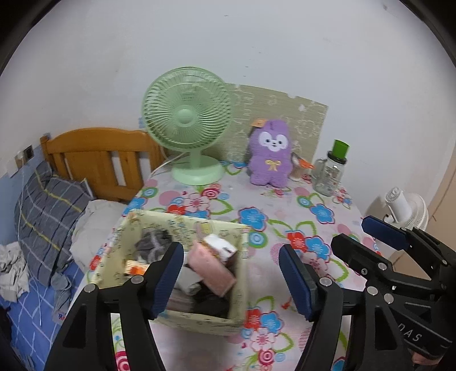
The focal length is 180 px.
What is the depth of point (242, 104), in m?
0.516
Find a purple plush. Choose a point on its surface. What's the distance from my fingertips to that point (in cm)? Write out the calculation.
Where the fingertips would meet: at (229, 245), depth: about 13.1 cm
Purple plush: at (270, 151), depth: about 49.5 cm
Ahead = object depth - fingertip depth = 49.5 - 13.1 = 36.4 cm
Right of the fingertips: about 12.1 cm
Down from the fingertips: about -17.6 cm
Straight-line distance = sqrt(ahead^2 + right^2 + down^2) = sqrt(36.4^2 + 12.1^2 + (-17.6)^2) = 42.2 cm
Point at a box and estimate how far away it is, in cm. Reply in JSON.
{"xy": [182, 223], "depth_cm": 26.4}
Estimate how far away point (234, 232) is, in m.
0.268
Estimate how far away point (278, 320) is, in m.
0.229
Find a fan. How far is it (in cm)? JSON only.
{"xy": [186, 117], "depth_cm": 33.9}
